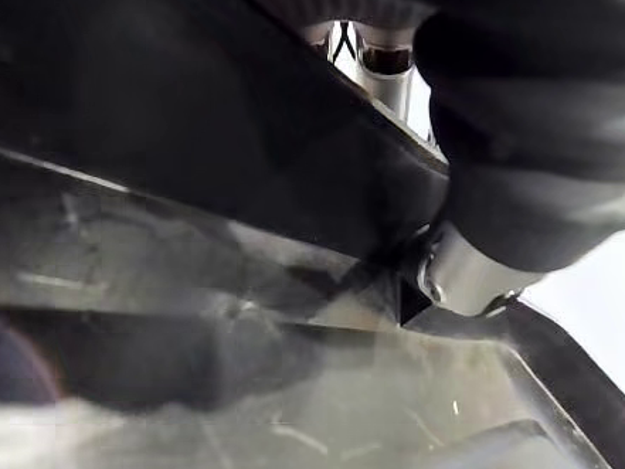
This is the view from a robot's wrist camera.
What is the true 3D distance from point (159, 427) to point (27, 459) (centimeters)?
~2.9 cm.
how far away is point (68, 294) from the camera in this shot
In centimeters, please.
~12.0 cm.
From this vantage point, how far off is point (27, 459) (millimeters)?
~93 mm.
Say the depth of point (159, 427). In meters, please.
~0.114 m.
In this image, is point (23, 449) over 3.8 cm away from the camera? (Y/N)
Y.
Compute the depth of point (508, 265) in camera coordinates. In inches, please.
~4.2 in.
